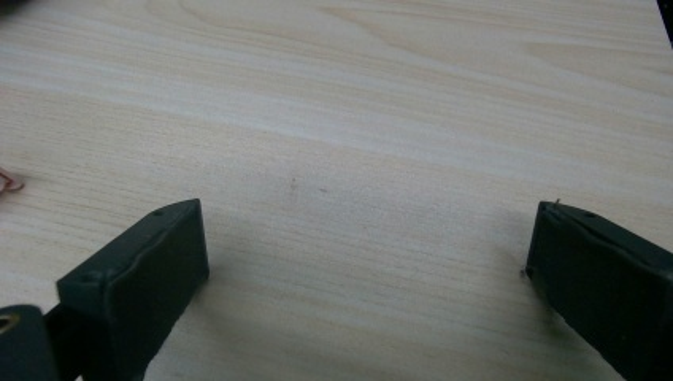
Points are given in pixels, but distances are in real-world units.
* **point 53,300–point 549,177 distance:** 15.5 cm.
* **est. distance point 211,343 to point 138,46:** 12.3 cm.
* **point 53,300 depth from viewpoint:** 9.4 cm.
